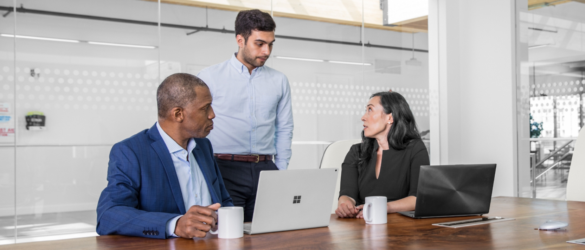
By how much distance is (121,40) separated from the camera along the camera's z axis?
4.36 meters

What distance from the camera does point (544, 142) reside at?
17.1 feet

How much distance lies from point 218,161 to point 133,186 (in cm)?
110

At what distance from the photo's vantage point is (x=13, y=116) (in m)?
3.96

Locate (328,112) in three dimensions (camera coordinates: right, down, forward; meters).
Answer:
(0.37, -0.12, 5.25)

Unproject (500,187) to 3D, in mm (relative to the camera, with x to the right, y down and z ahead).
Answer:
(2232, 669, 5559)

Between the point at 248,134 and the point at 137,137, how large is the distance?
1116 mm

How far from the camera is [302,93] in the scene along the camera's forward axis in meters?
5.10

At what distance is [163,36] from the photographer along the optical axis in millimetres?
4465

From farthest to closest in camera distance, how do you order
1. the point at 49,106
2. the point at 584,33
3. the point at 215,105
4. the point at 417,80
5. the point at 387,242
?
the point at 417,80 → the point at 584,33 → the point at 49,106 → the point at 215,105 → the point at 387,242

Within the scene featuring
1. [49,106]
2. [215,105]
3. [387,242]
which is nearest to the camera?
[387,242]

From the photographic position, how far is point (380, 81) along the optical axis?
5590 millimetres

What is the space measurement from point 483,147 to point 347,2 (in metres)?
2.21

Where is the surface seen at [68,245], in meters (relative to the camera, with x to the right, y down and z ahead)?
(-0.64, 0.34, 1.47)

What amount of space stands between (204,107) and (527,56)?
14.5 ft

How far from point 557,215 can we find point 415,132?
2.49 feet

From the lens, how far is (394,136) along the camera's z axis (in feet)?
8.32

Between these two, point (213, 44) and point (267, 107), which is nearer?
point (267, 107)

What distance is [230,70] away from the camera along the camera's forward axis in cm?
295

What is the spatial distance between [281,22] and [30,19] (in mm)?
2173

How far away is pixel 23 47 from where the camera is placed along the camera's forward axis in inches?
157

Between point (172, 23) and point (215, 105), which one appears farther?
point (172, 23)
